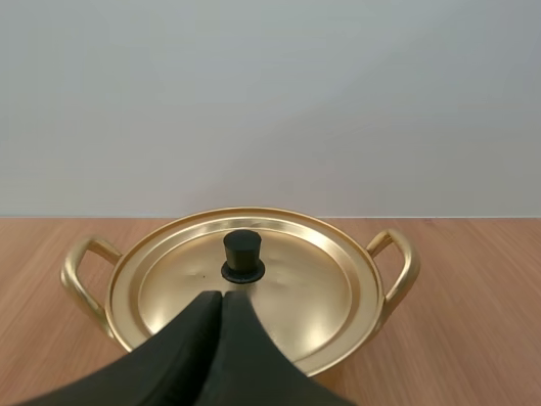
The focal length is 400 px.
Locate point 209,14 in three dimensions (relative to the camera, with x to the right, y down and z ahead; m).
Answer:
(-0.053, -0.164, 0.346)

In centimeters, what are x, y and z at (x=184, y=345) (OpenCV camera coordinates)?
(-1.8, 2.9, 8.1)

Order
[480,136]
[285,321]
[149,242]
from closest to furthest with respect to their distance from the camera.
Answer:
[285,321] → [149,242] → [480,136]

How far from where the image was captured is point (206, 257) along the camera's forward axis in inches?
10.78

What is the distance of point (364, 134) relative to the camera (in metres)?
0.407

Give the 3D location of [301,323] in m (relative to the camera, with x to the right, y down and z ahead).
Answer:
(0.017, 0.066, 0.216)

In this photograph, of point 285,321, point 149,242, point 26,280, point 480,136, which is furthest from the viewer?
point 480,136

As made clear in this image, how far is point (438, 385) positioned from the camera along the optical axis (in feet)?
0.856

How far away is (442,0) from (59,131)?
0.378 metres

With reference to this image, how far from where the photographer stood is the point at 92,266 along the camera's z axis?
0.362 m

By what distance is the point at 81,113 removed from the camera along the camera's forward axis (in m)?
0.383

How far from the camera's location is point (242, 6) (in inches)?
13.57

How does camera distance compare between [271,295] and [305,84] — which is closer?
[271,295]

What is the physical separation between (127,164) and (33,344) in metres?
0.193

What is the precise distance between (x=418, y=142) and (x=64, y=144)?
361 millimetres

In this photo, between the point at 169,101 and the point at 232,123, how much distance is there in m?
0.064

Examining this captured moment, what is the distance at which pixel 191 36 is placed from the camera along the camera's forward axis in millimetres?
354

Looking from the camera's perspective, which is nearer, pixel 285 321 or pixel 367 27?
pixel 285 321

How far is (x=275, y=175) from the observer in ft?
1.393

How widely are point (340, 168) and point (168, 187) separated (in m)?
0.184

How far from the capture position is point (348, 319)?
0.224m

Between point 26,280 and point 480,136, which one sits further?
point 480,136

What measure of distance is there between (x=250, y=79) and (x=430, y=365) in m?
0.283
